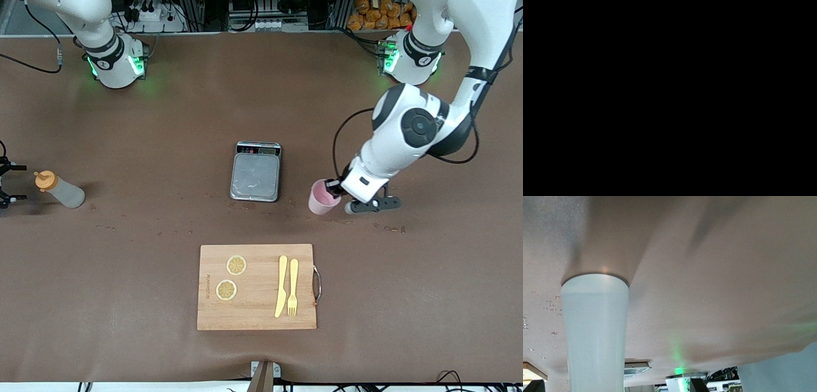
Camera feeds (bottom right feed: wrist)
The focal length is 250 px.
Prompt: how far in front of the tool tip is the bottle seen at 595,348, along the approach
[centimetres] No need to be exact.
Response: 6 centimetres.

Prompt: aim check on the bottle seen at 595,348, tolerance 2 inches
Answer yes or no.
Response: Yes.

